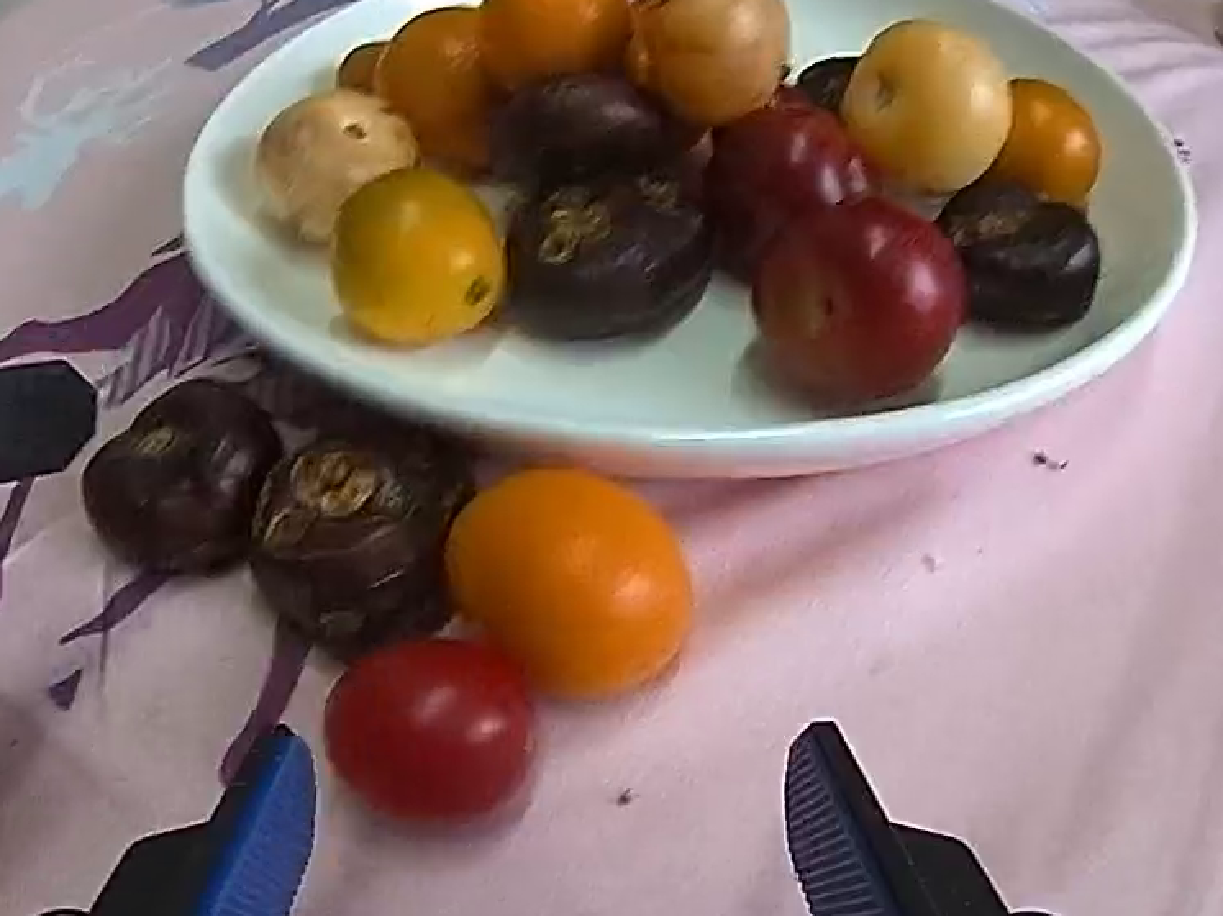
From the lens, the small red tomato at (433, 721) is about 0.139 m away.
Edge to edge, the orange at (561, 559) spans 0.039 m.
Width-wise, the small red tomato at (433, 721) comes in at 0.031 m.
Measured from the camera, the orange at (561, 559) is 0.152 m away.
